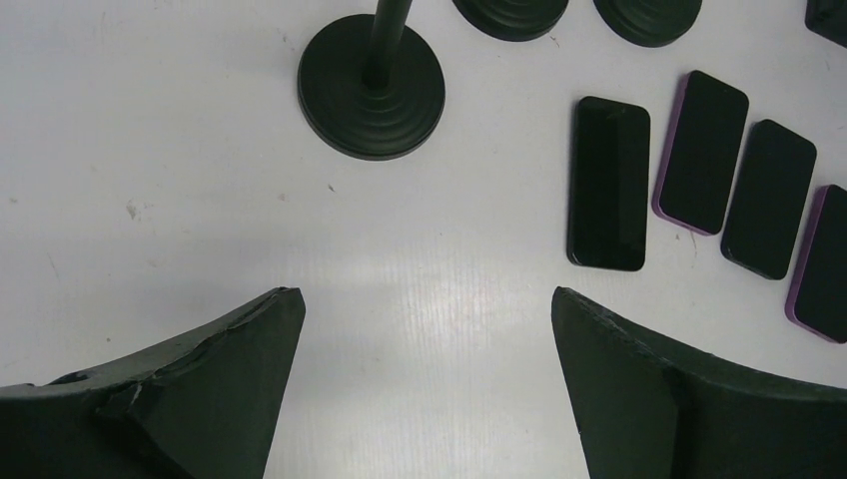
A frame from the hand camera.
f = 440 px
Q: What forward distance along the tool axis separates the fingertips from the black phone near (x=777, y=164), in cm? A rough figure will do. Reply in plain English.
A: That'd be 24 centimetres.
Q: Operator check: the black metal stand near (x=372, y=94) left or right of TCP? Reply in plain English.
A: Left, as far as I can tell.
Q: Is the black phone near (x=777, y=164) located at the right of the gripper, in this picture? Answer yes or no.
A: Yes
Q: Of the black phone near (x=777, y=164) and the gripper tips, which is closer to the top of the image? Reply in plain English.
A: The black phone near (x=777, y=164) is closer to the top edge than the gripper tips.
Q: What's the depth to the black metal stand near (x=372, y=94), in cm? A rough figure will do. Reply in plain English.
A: About 33 centimetres from the camera.
